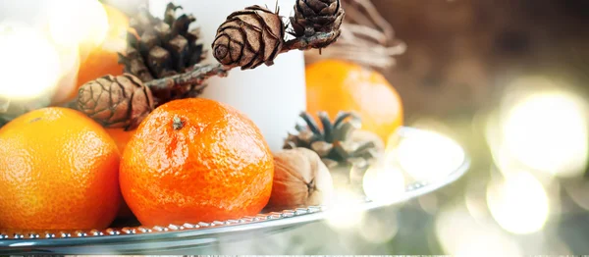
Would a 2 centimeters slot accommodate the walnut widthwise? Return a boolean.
false
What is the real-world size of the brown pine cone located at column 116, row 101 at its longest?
3.2 centimeters
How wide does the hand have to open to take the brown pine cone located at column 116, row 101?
2.2 centimeters
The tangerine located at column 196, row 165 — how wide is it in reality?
5.8 centimeters
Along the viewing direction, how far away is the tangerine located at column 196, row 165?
29.4 centimeters
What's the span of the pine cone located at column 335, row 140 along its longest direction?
4.6 centimeters
